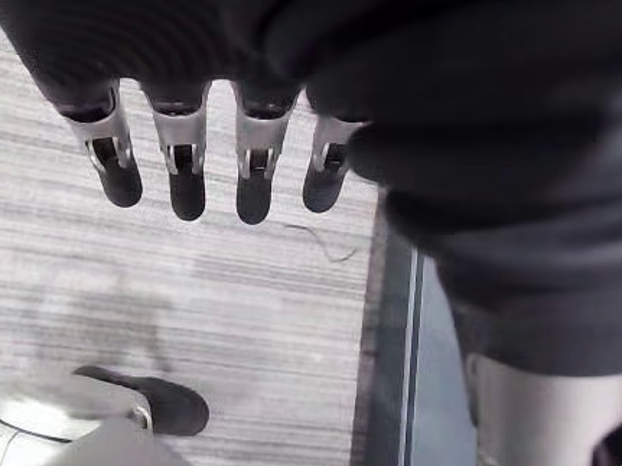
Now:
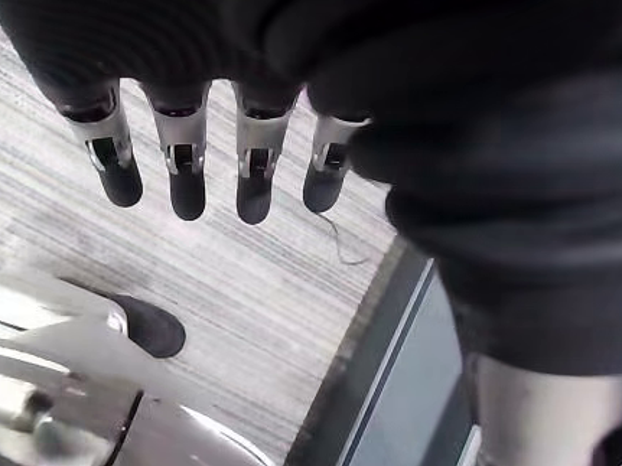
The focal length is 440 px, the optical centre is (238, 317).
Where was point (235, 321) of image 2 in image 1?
[252, 355]
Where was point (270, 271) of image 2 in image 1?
[267, 297]
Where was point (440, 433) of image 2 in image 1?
hidden
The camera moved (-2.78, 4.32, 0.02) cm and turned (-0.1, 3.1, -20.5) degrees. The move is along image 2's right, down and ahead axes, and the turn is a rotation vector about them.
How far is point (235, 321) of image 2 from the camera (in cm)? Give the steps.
In image 1: (252, 355)
Lens distortion: small
Without the rotation = (252, 355) rotated by (0.1, -3.1, 20.5) degrees = (215, 353)
Shift in y = 353 - 321 = 32 px
Pixels from centre = 353 - 317 = 36 px
Depth = (focal length * move down - pixels from centre * move ahead) / shift = (440 * 4.32 - 36 * 0.02) / 32 = (1900.8 - 0.72) / 32 = 1900.08 / 32 = 59.4 cm
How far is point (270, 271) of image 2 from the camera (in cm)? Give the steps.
In image 1: (267, 297)
Lens distortion: small
Without the rotation = (267, 297) rotated by (0.1, -3.1, 20.5) degrees = (249, 303)
Shift in y = 303 - 271 = 32 px
Pixels from centre = 303 - 317 = -14 px
Depth = (focal length * move down - pixels from centre * move ahead) / shift = (440 * 4.32 - (-14) * 0.02) / 32 = (1900.8 - (-0.28)) / 32 = 1901.08 / 32 = 59.4 cm
